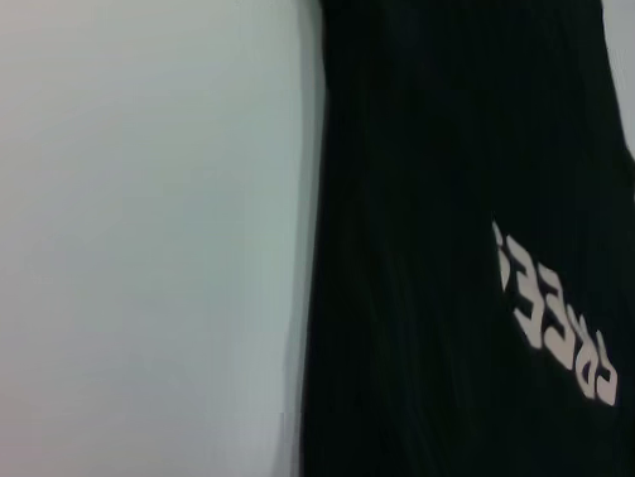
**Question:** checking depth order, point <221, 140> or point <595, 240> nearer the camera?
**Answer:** I'd say point <221, 140>.

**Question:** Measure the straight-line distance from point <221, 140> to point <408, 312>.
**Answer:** 3.7 in or so.

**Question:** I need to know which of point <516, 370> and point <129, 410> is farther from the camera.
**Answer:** Point <516, 370>, I'd say.

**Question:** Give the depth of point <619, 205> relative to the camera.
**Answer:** It's 24.9 in away.

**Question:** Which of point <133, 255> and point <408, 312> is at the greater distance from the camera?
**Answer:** Point <408, 312> is further.

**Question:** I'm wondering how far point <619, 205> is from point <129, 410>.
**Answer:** Around 21.7 in.

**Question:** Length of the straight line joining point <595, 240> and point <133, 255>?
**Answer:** I get 17.0 in.

